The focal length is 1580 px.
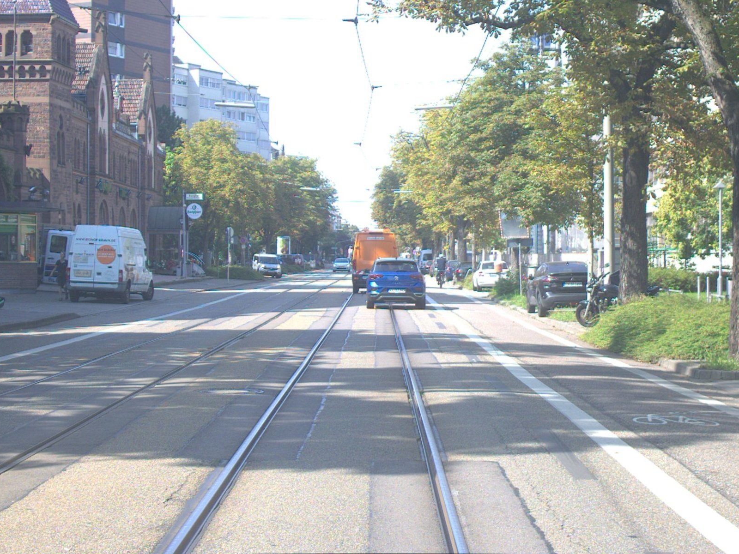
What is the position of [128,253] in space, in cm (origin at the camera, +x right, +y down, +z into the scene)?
(-802, -79, 5271)

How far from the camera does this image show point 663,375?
21.3m

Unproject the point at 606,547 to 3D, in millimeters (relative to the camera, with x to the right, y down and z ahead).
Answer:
(1244, 1413, 8324)

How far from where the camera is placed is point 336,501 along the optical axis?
31.7 ft

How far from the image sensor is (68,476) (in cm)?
1067

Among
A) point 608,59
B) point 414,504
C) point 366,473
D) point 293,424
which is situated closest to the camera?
point 414,504

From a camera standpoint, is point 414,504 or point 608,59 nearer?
point 414,504

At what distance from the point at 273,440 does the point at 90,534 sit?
4.58 m

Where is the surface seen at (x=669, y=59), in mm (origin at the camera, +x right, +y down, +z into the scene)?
(6230, -4492, 32890)

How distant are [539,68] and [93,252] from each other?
19.7 metres

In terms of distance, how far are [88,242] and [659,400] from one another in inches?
1491

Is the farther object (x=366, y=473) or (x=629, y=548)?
(x=366, y=473)

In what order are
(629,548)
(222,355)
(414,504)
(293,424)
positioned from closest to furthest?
(629,548) → (414,504) → (293,424) → (222,355)

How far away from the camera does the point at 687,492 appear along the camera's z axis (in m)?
10.4

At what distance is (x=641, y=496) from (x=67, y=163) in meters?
63.2

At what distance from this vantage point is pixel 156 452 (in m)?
12.0

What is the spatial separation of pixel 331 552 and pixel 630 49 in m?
23.9

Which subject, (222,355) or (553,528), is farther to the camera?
(222,355)

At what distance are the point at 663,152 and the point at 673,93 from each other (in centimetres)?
290

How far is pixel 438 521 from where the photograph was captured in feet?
29.9

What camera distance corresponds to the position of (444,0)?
30.7m

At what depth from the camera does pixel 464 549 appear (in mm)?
8422

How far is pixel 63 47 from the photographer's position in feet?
232
